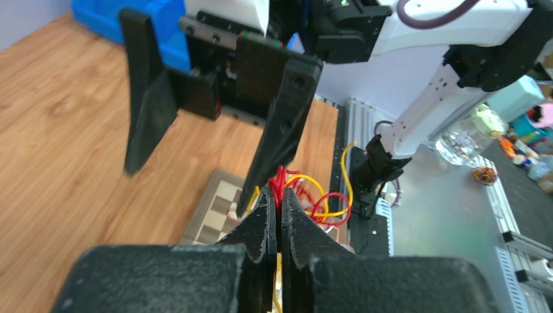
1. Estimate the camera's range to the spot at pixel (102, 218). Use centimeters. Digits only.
43.5
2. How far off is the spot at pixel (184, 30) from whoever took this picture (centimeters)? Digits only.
20.2
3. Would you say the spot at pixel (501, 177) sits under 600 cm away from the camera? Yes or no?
Yes.
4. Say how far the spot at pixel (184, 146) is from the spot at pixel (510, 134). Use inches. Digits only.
153.4
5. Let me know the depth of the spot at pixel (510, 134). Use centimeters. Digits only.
322.1
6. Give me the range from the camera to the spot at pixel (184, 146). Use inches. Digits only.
22.2
